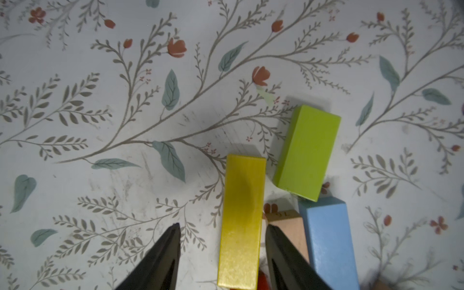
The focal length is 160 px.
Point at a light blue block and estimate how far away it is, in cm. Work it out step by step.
Location: (324, 214)
Opposite edges: (308, 248), (352, 241)
Span in the image = sqrt((352 - 308)**2 + (248 - 241)**2) = 45 px
Actual span ~ 3.1 cm
Depth = focal length * actual span / span in the image = 160 * 3.1 / 45 = 11.0 cm
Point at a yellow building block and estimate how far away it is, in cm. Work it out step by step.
Location: (245, 169)
Opposite edges: (222, 220), (261, 223)
Span in the image = sqrt((261 - 222)**2 + (223 - 220)**2) = 39 px
Actual span ~ 2.8 cm
Depth = focal length * actual span / span in the image = 160 * 2.8 / 39 = 11.5 cm
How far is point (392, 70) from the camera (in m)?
0.13
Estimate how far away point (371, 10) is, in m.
0.13
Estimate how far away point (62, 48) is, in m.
0.14
